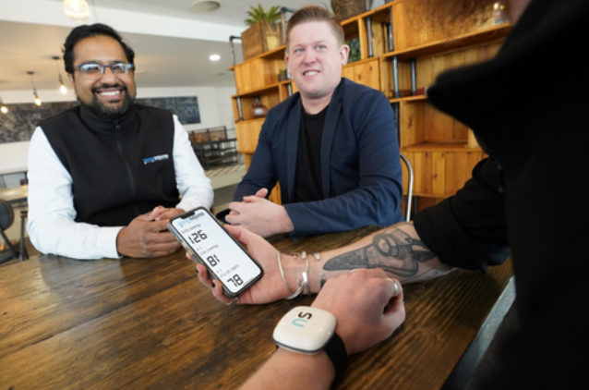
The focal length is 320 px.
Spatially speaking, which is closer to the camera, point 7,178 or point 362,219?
point 362,219

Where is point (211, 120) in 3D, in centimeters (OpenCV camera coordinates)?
(-376, -338, 1448)

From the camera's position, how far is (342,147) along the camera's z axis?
1413 mm

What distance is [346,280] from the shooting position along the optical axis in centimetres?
55

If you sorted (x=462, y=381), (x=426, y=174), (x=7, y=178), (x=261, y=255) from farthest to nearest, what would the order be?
1. (x=7, y=178)
2. (x=426, y=174)
3. (x=261, y=255)
4. (x=462, y=381)

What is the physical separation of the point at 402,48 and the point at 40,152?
2.52m

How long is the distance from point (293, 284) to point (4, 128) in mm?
13143

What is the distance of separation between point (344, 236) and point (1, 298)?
0.94 meters

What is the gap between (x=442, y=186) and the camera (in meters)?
2.60

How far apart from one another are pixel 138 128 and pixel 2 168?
1189cm

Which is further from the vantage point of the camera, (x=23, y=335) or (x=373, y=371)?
(x=23, y=335)

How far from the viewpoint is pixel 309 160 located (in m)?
1.62

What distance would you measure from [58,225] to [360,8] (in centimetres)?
270

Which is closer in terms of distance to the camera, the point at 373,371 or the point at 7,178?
the point at 373,371

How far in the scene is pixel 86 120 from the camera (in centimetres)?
153

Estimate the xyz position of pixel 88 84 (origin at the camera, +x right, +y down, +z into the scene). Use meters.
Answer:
(-1.01, -0.54, 1.56)

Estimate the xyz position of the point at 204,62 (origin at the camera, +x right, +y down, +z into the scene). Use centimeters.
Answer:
(-239, -351, 844)

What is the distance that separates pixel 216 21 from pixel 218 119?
910 cm

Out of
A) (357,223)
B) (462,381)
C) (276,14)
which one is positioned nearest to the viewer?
(462,381)

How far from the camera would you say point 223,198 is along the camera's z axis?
18.1 ft

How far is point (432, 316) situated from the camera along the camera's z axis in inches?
22.0

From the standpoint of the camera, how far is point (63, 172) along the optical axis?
141cm

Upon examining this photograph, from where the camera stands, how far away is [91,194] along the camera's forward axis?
1450 mm
